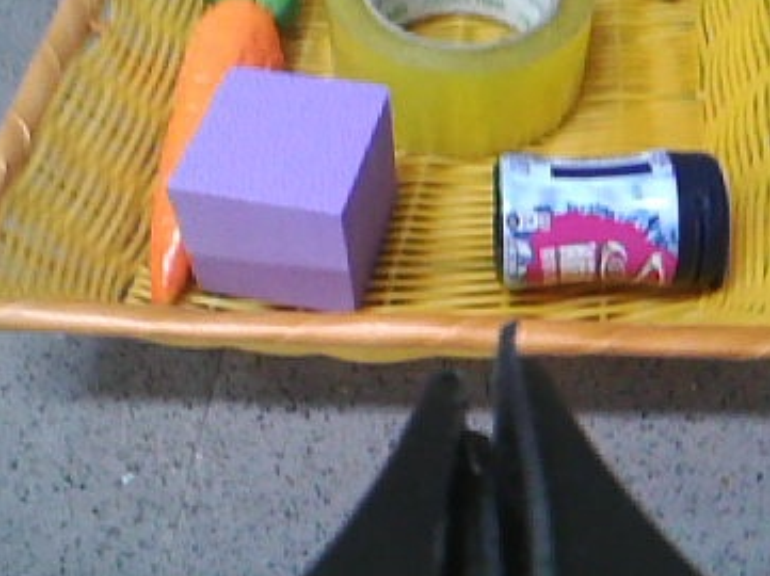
Facing the camera, which way do I nudge the small bottle at (638, 218) so it gets nearer the tape, my left or right?

right

From the camera's view, to catch the tape before it topples sideways into the small bottle at (638, 218), put the support on its left or right side?

right

